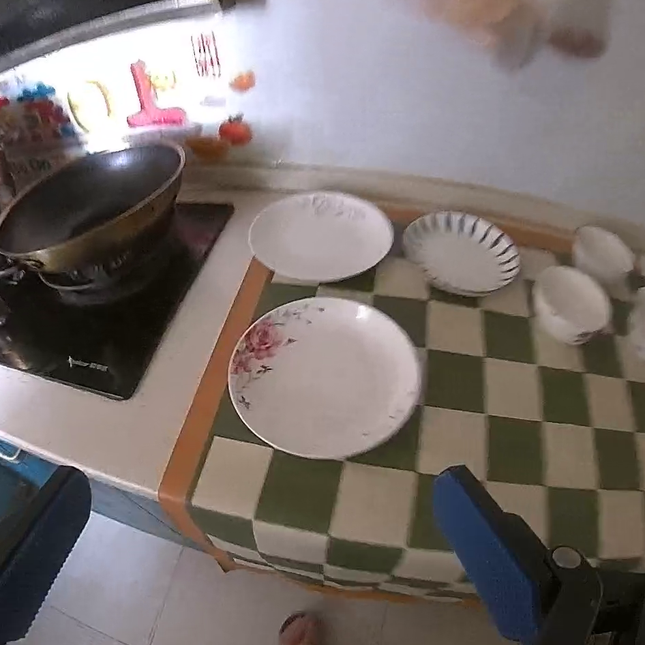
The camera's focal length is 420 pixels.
Which vertical direction in the frame gets the plain white plate at (320, 236) over to the flowered plate at (324, 374)?
down
In camera terms, the target is the plain white plate at (320, 236): what left/right, up/down and forward/back move should the black hob at (95, 319) make to get there? I need it in cm.
right: 32.7 cm, up: 12.9 cm, forward: 5.6 cm
The striped plate at (460, 253) needs to end up where the black hob at (95, 319) is; how far left/right, up/down and forward/back should it go by the camera's axes? I need it in cm.
left: 53.3 cm, down: 10.0 cm, back: 0.1 cm
